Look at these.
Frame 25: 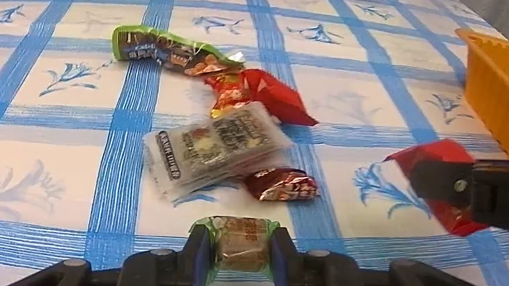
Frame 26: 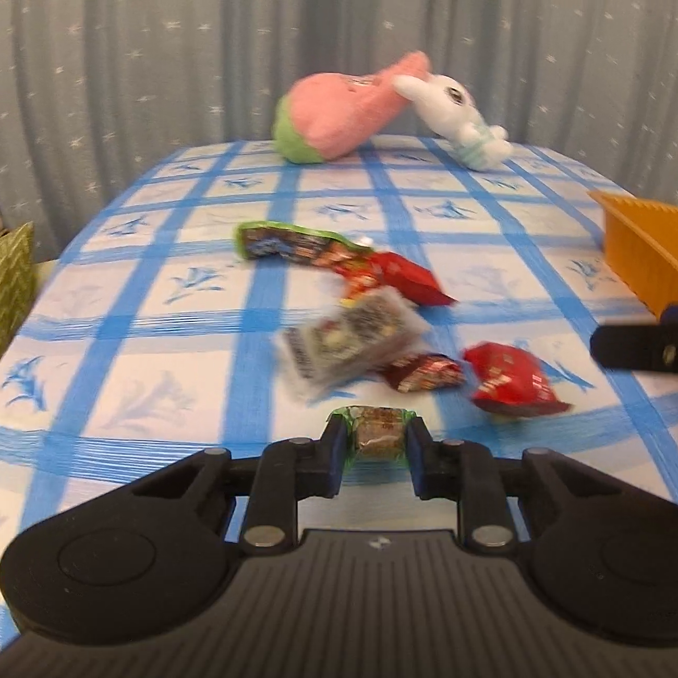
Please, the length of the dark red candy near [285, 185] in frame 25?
approximately 4.3cm

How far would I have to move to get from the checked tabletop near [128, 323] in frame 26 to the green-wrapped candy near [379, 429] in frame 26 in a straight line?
approximately 21.0cm

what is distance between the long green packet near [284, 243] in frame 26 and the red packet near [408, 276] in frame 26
approximately 10.5cm

